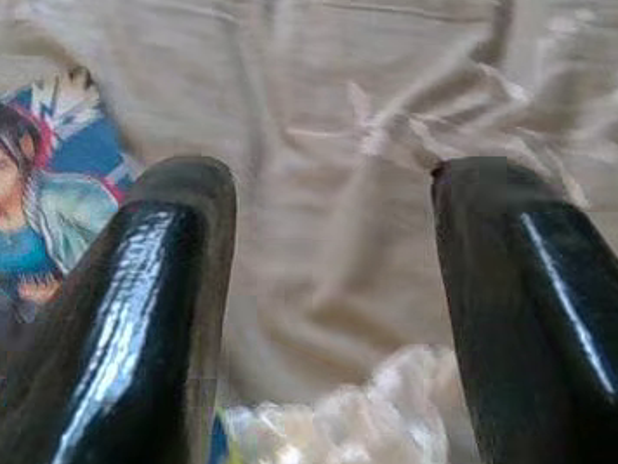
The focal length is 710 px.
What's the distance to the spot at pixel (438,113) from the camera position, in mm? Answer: 338 mm.
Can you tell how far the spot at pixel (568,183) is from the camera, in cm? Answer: 32.3 cm.
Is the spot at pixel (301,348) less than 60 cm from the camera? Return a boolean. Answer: True
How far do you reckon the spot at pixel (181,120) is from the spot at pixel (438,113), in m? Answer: 0.125 m.
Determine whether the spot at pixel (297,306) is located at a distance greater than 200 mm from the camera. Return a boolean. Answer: True
